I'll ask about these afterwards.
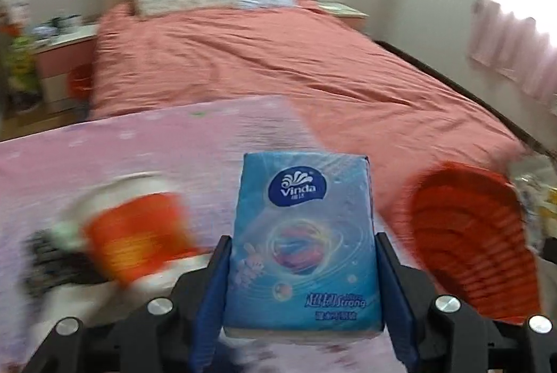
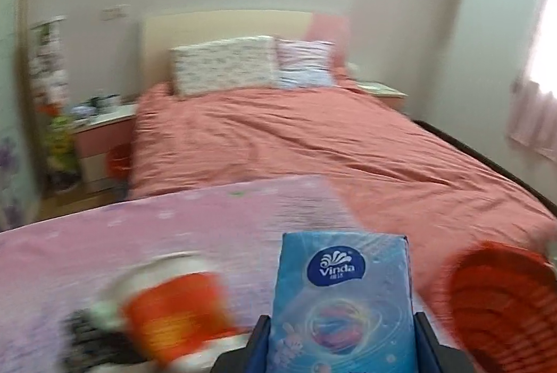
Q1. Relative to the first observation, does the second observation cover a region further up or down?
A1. up

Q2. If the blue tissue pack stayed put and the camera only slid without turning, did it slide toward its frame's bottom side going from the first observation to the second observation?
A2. no

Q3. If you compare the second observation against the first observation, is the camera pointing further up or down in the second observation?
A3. up

